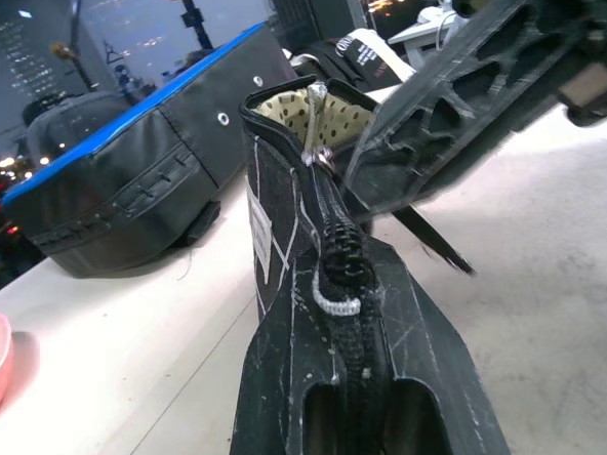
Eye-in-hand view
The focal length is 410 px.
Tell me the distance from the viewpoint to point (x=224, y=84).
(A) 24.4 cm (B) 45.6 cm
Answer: B
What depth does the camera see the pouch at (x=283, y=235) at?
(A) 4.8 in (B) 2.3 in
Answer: A
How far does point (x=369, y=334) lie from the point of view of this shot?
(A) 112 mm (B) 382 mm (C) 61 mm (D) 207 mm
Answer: C
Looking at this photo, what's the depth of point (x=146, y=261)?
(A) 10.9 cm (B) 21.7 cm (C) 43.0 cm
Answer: C
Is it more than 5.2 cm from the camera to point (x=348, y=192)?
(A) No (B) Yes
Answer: B
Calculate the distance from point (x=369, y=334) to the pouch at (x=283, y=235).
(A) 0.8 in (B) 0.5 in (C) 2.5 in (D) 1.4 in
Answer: C
